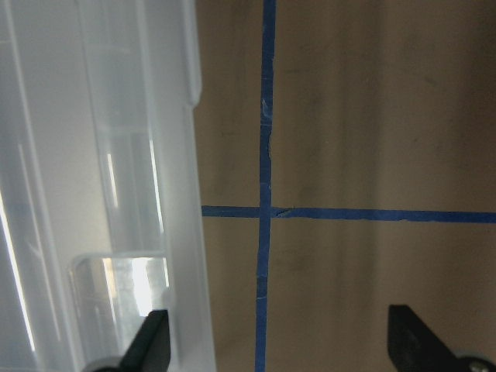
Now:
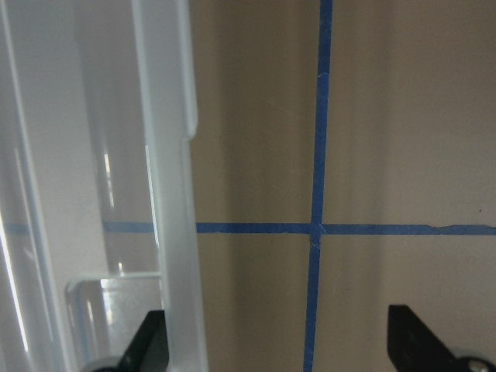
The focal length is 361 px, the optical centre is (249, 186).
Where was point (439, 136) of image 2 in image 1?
out of view
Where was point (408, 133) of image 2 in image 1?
out of view
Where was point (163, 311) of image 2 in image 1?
on the gripper
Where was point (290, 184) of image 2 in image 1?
out of view
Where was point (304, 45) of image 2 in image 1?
out of view
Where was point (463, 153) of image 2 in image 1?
out of view
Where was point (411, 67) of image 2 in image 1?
out of view
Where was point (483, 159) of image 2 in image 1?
out of view
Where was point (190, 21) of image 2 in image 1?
out of view
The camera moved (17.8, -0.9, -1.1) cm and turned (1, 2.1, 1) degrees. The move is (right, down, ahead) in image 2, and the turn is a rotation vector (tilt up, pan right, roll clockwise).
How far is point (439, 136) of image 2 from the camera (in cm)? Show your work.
Match in image 1: out of view, so can't triangulate
Depth by eye ≈ 31.3 cm
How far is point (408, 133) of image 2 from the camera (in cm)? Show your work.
Match in image 1: out of view, so can't triangulate
Depth by eye ≈ 31.2 cm
